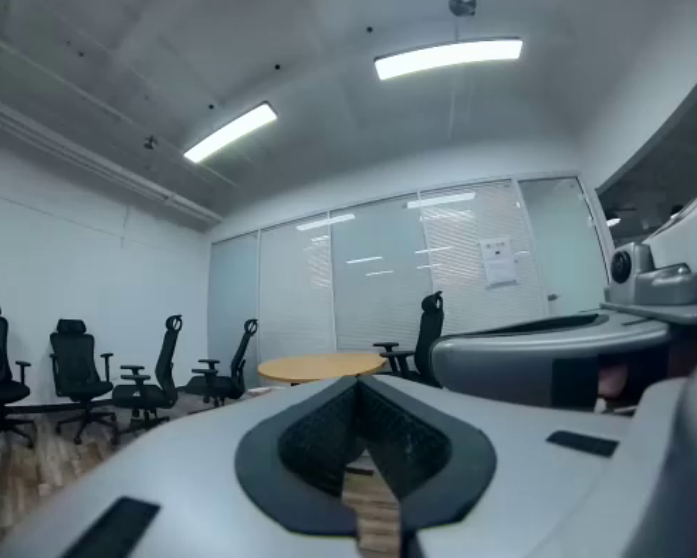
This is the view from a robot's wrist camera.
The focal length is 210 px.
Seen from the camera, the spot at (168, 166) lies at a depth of 2302 millimeters.
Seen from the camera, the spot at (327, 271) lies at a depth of 2352 millimeters.
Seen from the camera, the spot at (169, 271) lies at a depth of 2518 millimeters.
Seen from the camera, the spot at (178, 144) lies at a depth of 2287 millimeters.
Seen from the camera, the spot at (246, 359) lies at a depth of 2566 millimeters.
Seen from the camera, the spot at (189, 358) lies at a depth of 2532 millimeters.
